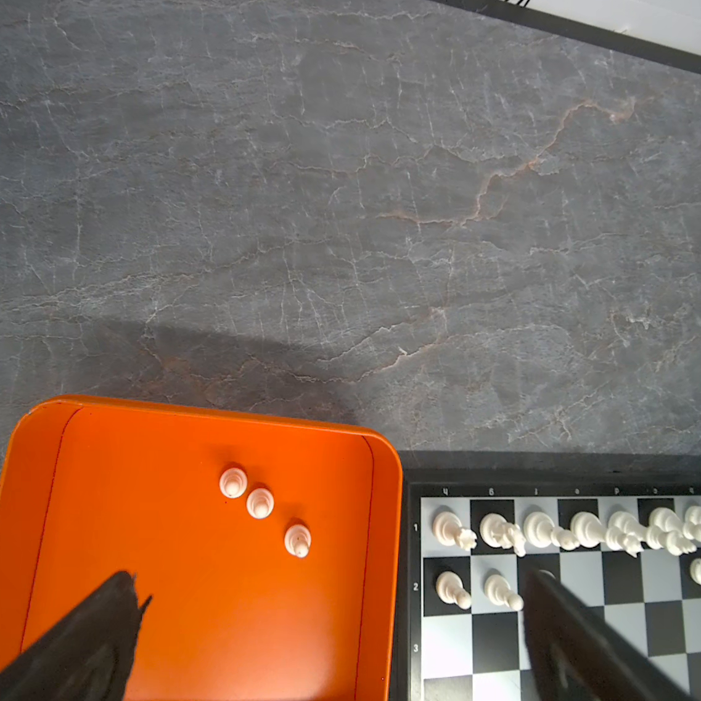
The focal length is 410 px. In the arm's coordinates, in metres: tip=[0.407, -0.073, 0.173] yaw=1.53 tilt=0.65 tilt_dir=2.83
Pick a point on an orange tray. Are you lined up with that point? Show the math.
Orange tray: at (269, 629)
Going straight down, the gripper lands at: (275, 490)
Gap right in the picture ~ -0.002 m
Gap up in the picture ~ -0.073 m
Picture right, in the arm's axes = (cos(yaw), sin(yaw)) = (cos(1.53), sin(1.53)) = (0.041, 0.999)
Picture up, in the arm's axes = (-sin(yaw), cos(yaw)) = (-0.999, 0.041)
Move = gap right * picture right + gap up * picture up = -0.002 * (0.041, 0.999) + (-0.073) * (-0.999, 0.041) = (0.073, -0.005) m
Target = tip + move = (0.407, -0.073) + (0.073, -0.005) = (0.480, -0.078) m
Length of the move = sqrt(0.073**2 + (-0.005)**2) = 0.073 m
Lined up (within 0.02 m)? 0.073 >= 0.02, so no
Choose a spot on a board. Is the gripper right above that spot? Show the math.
Board: at (700, 629)
Going straight down, the gripper lands at: (275, 490)
Gap right in the picture ~ 0.289 m
Gap up in the picture ~ -0.094 m
Picture right, in the arm's axes = (cos(yaw), sin(yaw)) = (cos(1.53), sin(1.53)) = (0.041, 0.999)
Picture up, in the arm's axes = (-sin(yaw), cos(yaw)) = (-0.999, 0.041)
Move = gap right * picture right + gap up * picture up = 0.289 * (0.041, 0.999) + (-0.094) * (-0.999, 0.041) = (0.106, 0.285) m
Target = tip + move = (0.407, -0.073) + (0.106, 0.285) = (0.513, 0.212) m
Length of the move = sqrt(0.106**2 + 0.285**2) = 0.304 m
Lined up (within 0.02 m)? 0.304 >= 0.02, so no
